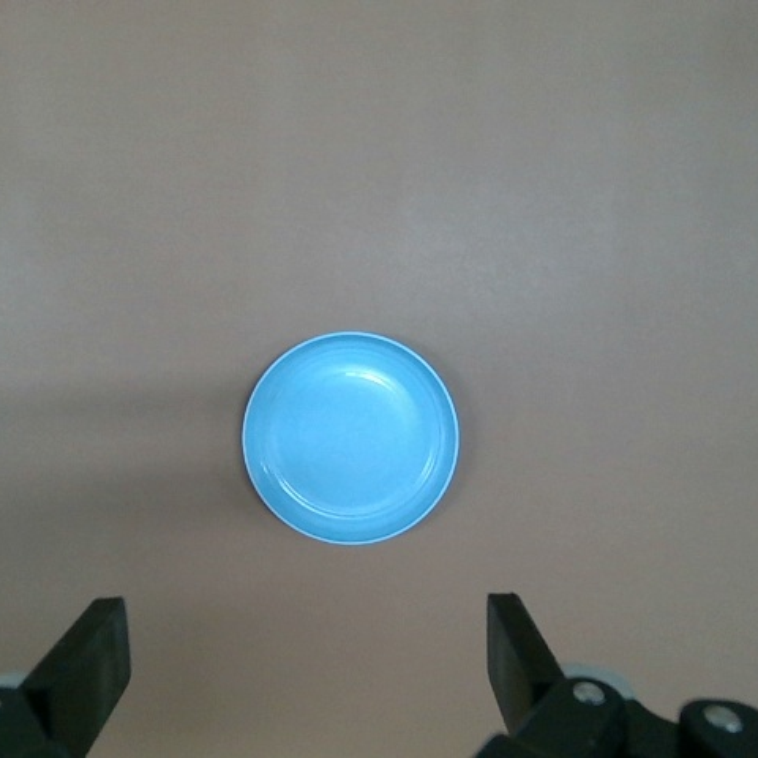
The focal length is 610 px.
**What is the separation between the fingertips and the blue plate at (351, 419)?
A. 28 cm B. 41 cm**
B

